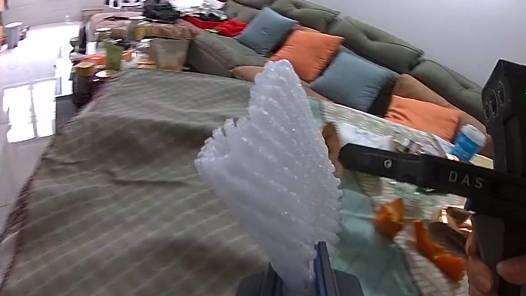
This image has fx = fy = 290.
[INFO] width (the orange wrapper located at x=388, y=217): 3cm
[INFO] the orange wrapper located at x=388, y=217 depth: 24cm
